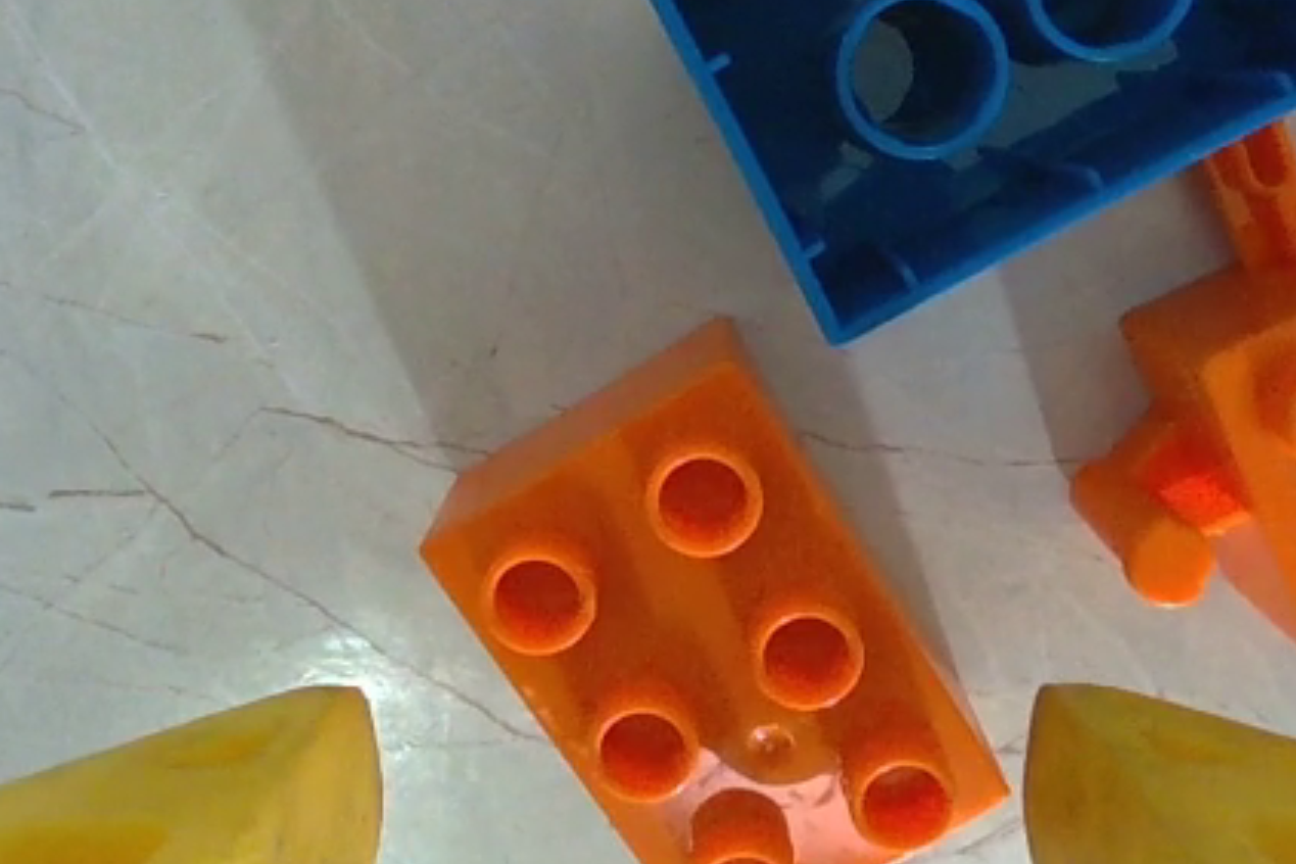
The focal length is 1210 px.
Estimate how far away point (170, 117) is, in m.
0.113
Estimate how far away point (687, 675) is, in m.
0.102
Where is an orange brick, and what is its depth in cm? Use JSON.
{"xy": [709, 678], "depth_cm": 10.2}
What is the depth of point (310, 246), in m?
0.115
